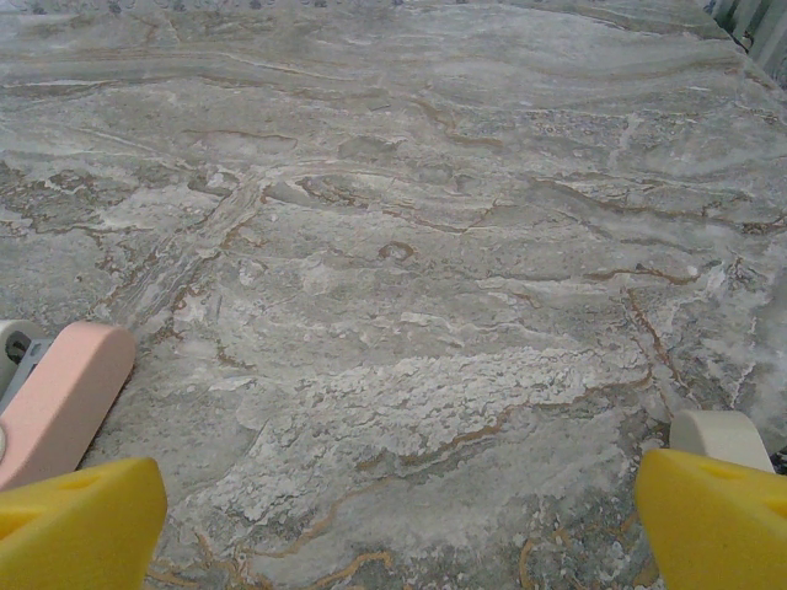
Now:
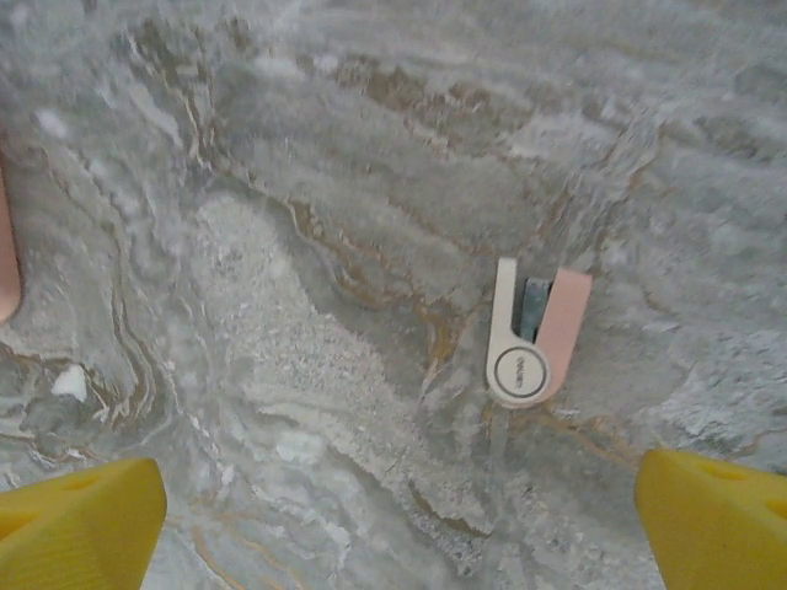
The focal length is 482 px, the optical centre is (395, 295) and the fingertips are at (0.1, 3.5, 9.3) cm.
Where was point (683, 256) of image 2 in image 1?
[269, 303]
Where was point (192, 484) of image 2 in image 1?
out of view
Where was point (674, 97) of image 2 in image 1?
[282, 165]
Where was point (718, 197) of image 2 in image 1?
[315, 242]
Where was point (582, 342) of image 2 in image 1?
[125, 420]
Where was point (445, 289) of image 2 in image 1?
out of view
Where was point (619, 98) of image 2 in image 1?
[227, 170]
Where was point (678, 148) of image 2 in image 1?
[279, 204]
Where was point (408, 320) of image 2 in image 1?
out of view
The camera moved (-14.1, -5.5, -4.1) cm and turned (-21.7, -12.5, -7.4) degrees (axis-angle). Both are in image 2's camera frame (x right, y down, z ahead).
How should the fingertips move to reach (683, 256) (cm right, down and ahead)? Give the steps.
Same point in image 1: (269, 303)
Lens distortion: small
Without the rotation = (269, 303) rotated by (21.7, 12.5, 7.4) degrees = (385, 105)
Parallax in x = 385 - 683 = -298 px
Pixels from centre = 385 - 395 = -10 px
Depth = (focal length × move right - pixels from centre × move ahead) / parallax = (482 × (-14.1) - (-10) × (-4.1)) / (-298) = (-6796.2 - 41) / (-298) = -6837.2 / (-298) = 22.9 cm
Right of the camera ≈ 13.8 cm
Down from the camera ≈ -1.9 cm
Offset = (right, down, depth) - fingertips = (13.8, -1.9, 22.9) - (0.1, 3.5, 9.3) = (13.7, -5.4, 13.6) cm
Is that point where the fingertips would close? no
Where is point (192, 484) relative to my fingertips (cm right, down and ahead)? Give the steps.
Same point in image 1: out of view, so can't triangulate
Depth ≈ 22.9 cm
Right of the camera = (x - centre x) × depth / focal length = (192 - 395) × 22.9 / 482 = -9.6 cm
Down from the camera = (y - centre y) × depth / focal length = (484 - 295) × 22.9 / 482 = 9.0 cm
Offset = (right, down, depth) - fingertips = (-9.6, 9.0, 22.9) - (0.1, 3.5, 9.3) = (-9.7, 5.5, 13.6) cm
Is that point where the fingertips would close? no
